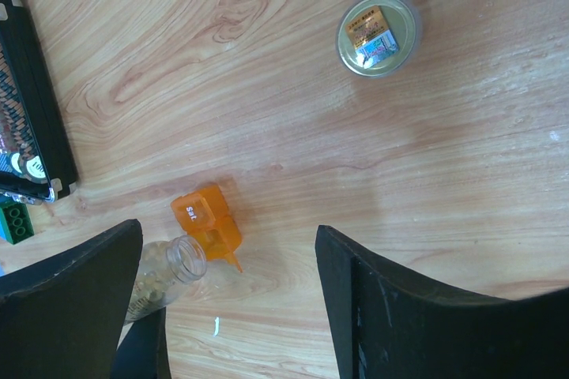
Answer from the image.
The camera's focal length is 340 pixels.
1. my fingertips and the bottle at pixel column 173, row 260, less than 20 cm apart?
yep
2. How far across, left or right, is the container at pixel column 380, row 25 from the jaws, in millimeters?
73 mm to the right
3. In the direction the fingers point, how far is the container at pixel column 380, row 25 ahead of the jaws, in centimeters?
8.3 cm
